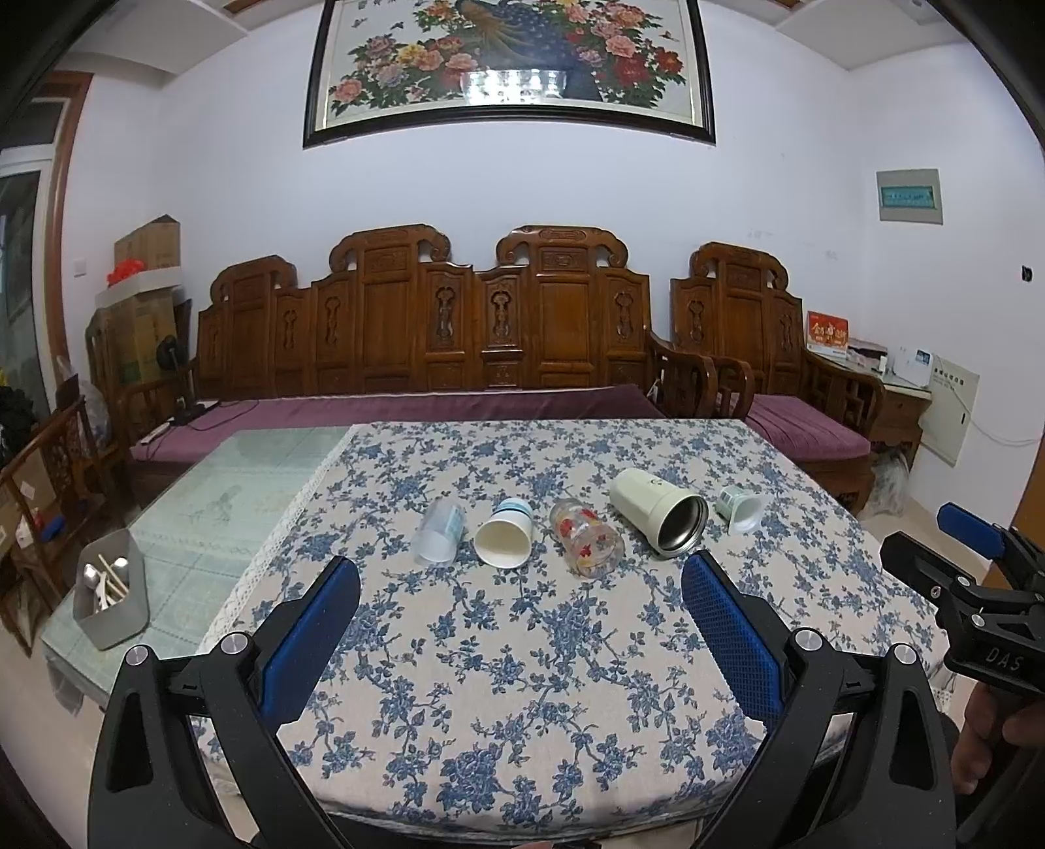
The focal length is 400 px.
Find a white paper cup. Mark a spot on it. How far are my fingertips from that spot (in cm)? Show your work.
Where the fingertips would meet: at (521, 548), depth ≈ 13.1 cm
White paper cup: at (502, 543), depth ≈ 48.5 cm
Forward = object depth − fingertip depth = 48.5 − 13.1 = 35.4 cm
Right of the fingertips ≈ -2.4 cm
Down from the fingertips ≈ 8.8 cm
Distance = √(forward² + right² + down²) = √(35.4² + (-2.4)² + 8.8²) = 36.6 cm
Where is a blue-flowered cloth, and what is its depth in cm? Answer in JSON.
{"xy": [481, 703], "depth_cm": 31.5}
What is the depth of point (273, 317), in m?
1.480
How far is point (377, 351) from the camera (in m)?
1.523
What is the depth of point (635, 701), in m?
0.310
